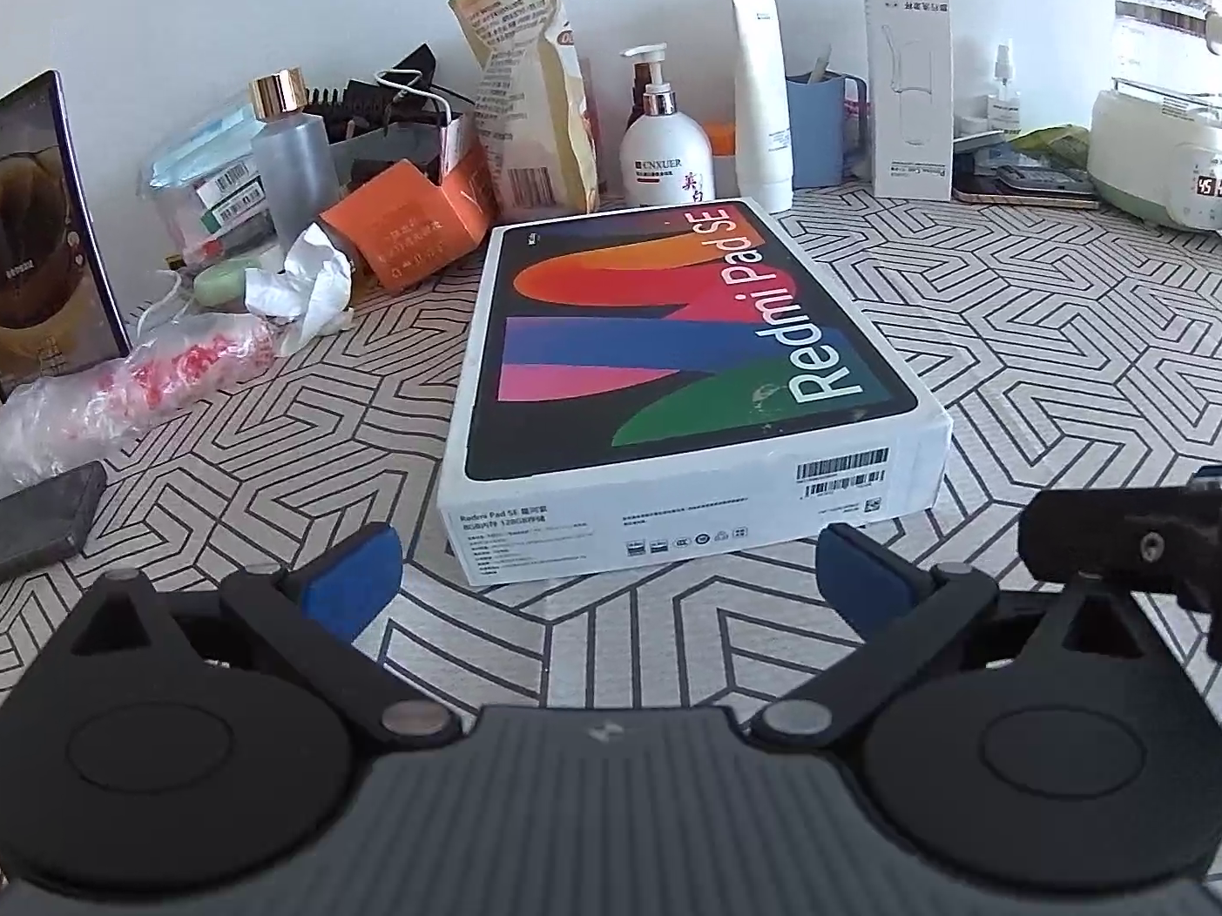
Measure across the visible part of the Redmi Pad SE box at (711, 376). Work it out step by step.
Real size ≈ 17.6 cm
Edges: (452, 414), (894, 350)
Apparent size = √((894 − 452)² + (414 − 350)²) = 447 px
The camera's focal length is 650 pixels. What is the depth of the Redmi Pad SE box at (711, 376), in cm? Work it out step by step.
Depth = focal length × real size ÷ apparent size = 650 × 17.6 ÷ 447 = 25.6 cm
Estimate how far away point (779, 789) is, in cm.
4.8
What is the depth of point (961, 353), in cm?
30.7
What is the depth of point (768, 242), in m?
0.353
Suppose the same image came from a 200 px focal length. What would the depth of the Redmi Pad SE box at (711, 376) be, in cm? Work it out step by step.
Depth = focal length × real size ÷ apparent size = 200 × 17.6 ÷ 447 = 7.9 cm
